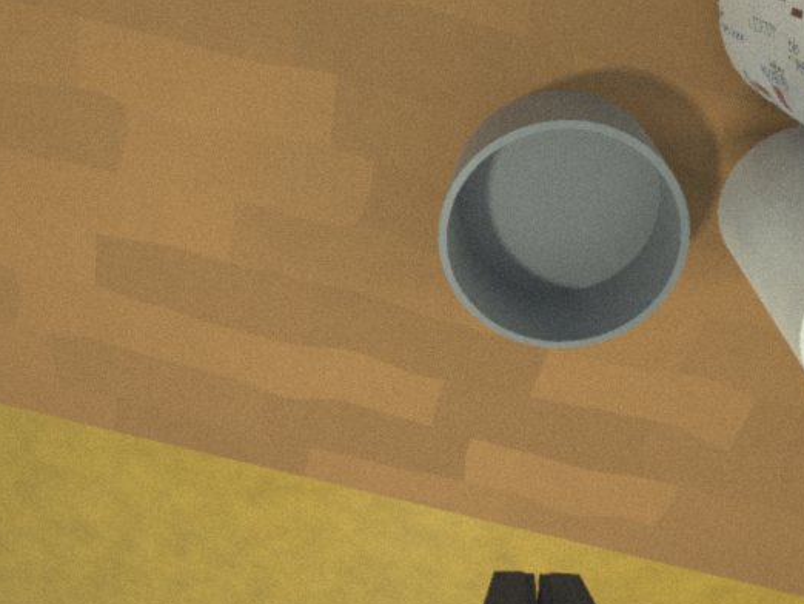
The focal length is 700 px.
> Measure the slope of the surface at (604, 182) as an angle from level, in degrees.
0°
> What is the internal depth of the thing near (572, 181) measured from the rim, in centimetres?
3 cm
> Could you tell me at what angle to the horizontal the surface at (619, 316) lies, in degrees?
89°
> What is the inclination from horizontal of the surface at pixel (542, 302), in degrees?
89°
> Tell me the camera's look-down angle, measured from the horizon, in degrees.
60°
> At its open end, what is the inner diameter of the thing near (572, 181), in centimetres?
7 cm
